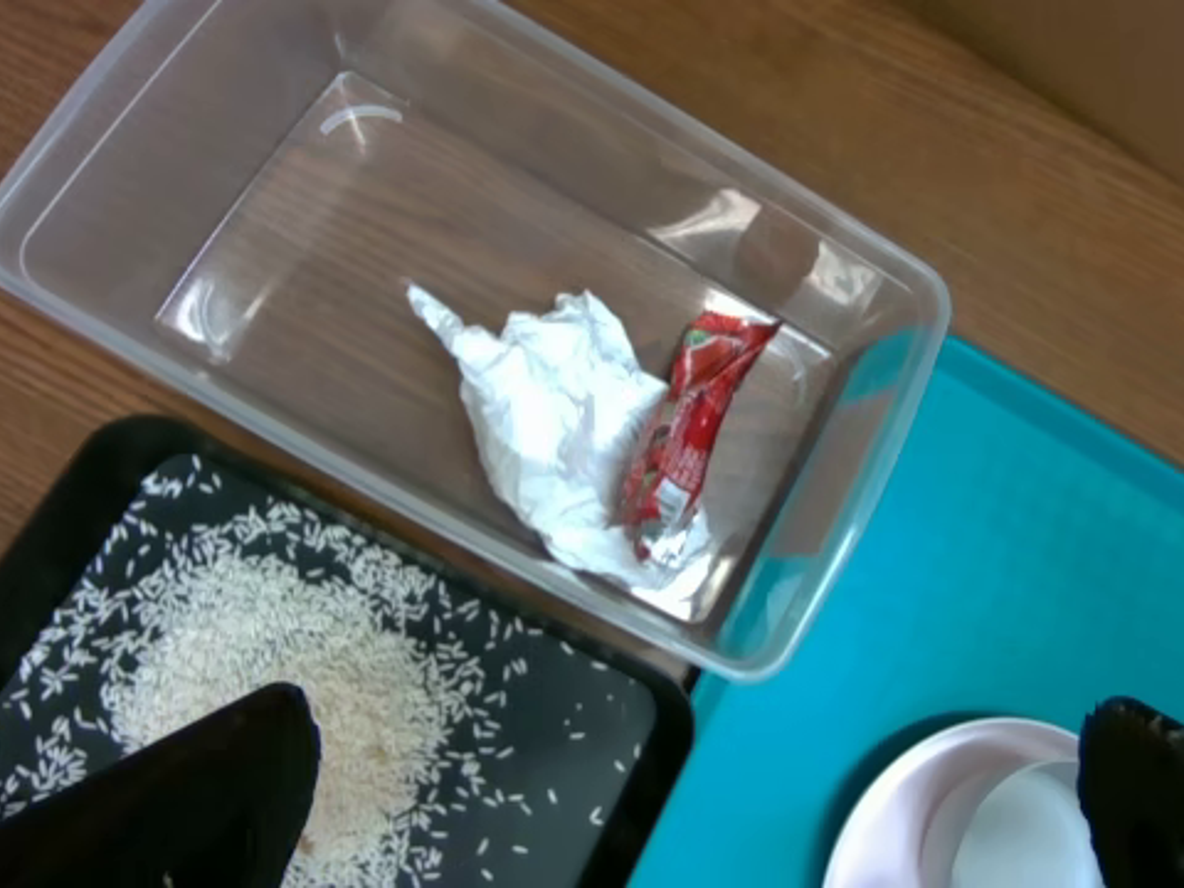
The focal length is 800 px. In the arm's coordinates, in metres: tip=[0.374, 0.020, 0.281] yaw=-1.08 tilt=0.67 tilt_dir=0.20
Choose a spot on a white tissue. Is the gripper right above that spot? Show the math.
White tissue: pixel (561, 395)
Where the gripper would land: (563, 630)
Gap right in the picture ≈ -0.008 m
Gap up in the picture ≈ 0.100 m
Picture right, in the arm's axes = (cos(yaw), sin(yaw)) = (cos(-1.08), sin(-1.08)) = (0.471, -0.882)
Picture up, in the arm's axes = (-sin(yaw), cos(yaw)) = (0.882, 0.471)
Move = gap right × picture right + gap up × picture up = -0.008 × (0.471, -0.882) + 0.100 × (0.882, 0.471) = (0.084, 0.054) m
Target = tip + move = (0.374, 0.020) + (0.084, 0.054) = (0.458, 0.074) m
Length of the move = √(0.084² + 0.054²) = 0.100 m
Lined up (within 0.02 m)? 0.100 ≥ 0.02, so no
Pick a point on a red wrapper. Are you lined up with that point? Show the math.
Red wrapper: pixel (726, 341)
Where the gripper would land: (563, 630)
Gap right in the picture ≈ 0.072 m
Gap up in the picture ≈ 0.139 m
Picture right, in the arm's axes = (cos(yaw), sin(yaw)) = (cos(-1.08), sin(-1.08)) = (0.471, -0.882)
Picture up, in the arm's axes = (-sin(yaw), cos(yaw)) = (0.882, 0.471)
Move = gap right × picture right + gap up × picture up = 0.072 × (0.471, -0.882) + 0.139 × (0.882, 0.471) = (0.157, 0.002) m
Target = tip + move = (0.374, 0.020) + (0.157, 0.002) = (0.531, 0.022) m
Length of the move = √(0.157² + 0.002²) = 0.157 m
Lined up (within 0.02 m)? 0.157 ≥ 0.02, so no
